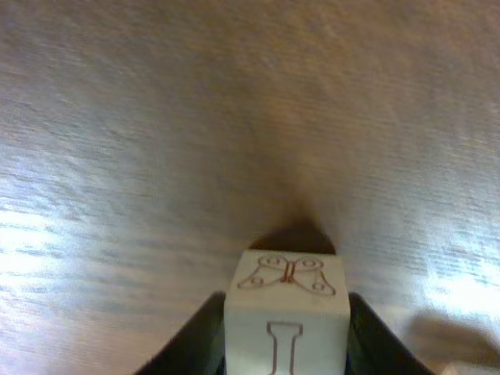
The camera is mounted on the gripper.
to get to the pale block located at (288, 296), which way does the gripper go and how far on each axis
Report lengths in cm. 0.1 centimetres to the right, then 1.2 centimetres up, then 0.7 centimetres back
